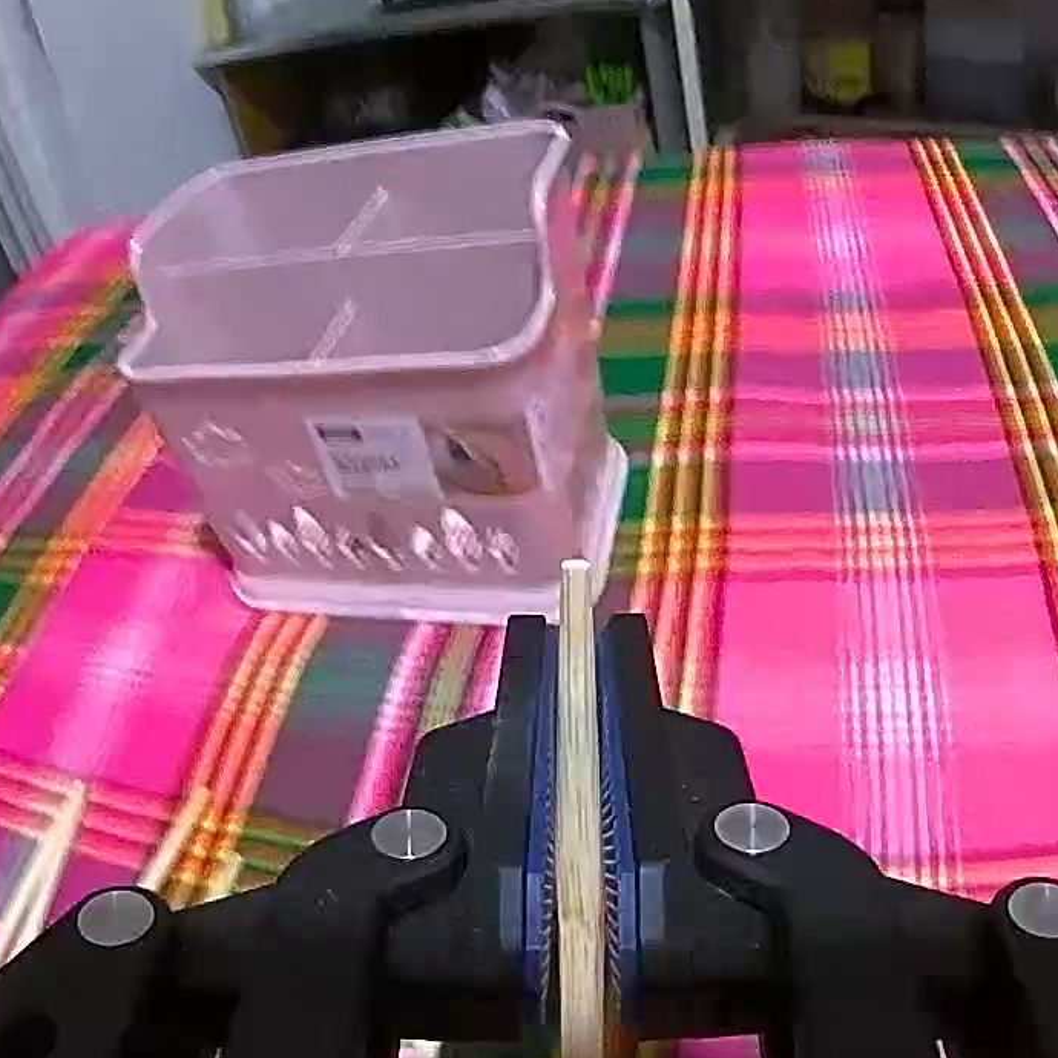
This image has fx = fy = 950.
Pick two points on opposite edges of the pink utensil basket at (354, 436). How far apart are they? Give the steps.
Actual span ≈ 17.3 cm
Edge pixels: (331, 149), (405, 617)
Span in pixels = √((405 − 331)² + (617 − 149)²) = 474 px
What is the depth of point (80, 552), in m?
0.389
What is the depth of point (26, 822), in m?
0.275
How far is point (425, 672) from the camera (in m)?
0.310
